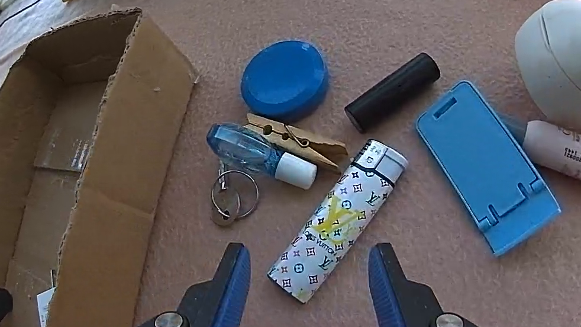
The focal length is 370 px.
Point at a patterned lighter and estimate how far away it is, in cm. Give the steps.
Location: (336, 221)
Endpoints: (285, 291), (393, 149)
Span in pixels = sqrt((393 - 285)^2 + (291 - 149)^2) = 178 px
Real span ≈ 8.1 cm
Distance from the camera = focal length * real span / span in pixels = 370 * 8.1 / 178 = 16.8 cm
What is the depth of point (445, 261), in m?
0.150
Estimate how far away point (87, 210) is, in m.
0.143
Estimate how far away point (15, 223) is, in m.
0.230
